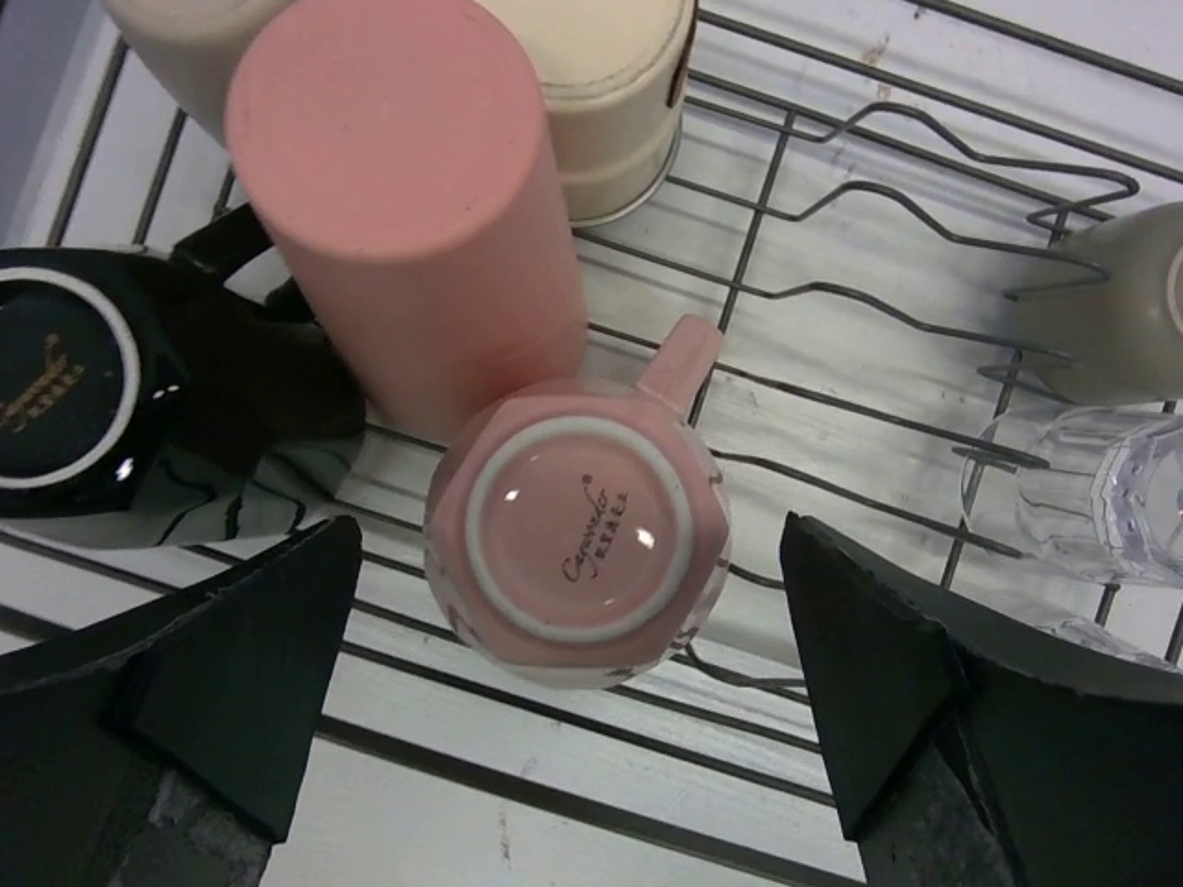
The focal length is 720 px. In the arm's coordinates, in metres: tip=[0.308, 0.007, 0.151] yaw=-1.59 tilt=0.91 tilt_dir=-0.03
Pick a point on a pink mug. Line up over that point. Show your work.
Pink mug: pixel (575, 527)
Spot straight below the gripper: (563, 568)
Error right in the image ≈ 0.003 m
Error up in the image ≈ 0.009 m
Image right, in the arm's axes = (cos(yaw), sin(yaw)) = (cos(-1.59), sin(-1.59)) = (-0.019, -1.000)
Image up, in the arm's axes = (-sin(yaw), cos(yaw)) = (1.000, -0.019)
Move = error right × image right + error up × image up = 0.003 × (-0.019, -1.000) + 0.009 × (1.000, -0.019) = (0.009, -0.003) m
New position = tip + move = (0.308, 0.007) + (0.009, -0.003) = (0.317, 0.004) m
Distance to move = √(0.009² + (-0.003)²) = 0.009 m
Lined up already (within 0.02 m)? 0.009 < 0.02, so yes
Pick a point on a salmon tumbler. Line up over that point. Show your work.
Salmon tumbler: pixel (416, 222)
Spot straight below the gripper: (563, 568)
Error right in the image ≈ -0.027 m
Error up in the image ≈ 0.065 m
Image right, in the arm's axes = (cos(yaw), sin(yaw)) = (cos(-1.59), sin(-1.59)) = (-0.019, -1.000)
Image up, in the arm's axes = (-sin(yaw), cos(yaw)) = (1.000, -0.019)
Move = error right × image right + error up × image up = -0.027 × (-0.019, -1.000) + 0.065 × (1.000, -0.019) = (0.066, 0.026) m
New position = tip + move = (0.308, 0.007) + (0.066, 0.026) = (0.374, 0.033) m
Distance to move = √(0.066² + 0.026²) = 0.071 m
Lined up already (within 0.02 m)? 0.071 ≥ 0.02, so no
